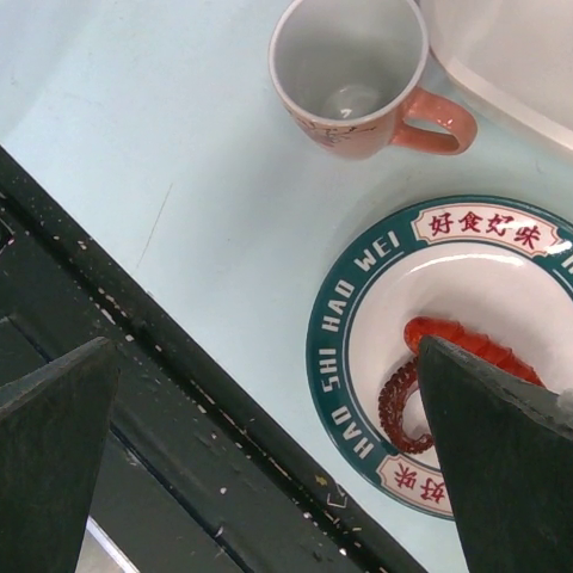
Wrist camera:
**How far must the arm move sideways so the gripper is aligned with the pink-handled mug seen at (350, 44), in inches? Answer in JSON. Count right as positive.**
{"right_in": 2.0}

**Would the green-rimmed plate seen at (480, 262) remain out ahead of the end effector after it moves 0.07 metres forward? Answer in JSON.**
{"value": true}

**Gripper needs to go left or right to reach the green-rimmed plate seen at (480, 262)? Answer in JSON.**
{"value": "right"}

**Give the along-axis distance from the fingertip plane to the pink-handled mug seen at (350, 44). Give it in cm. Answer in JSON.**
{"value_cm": 22.8}

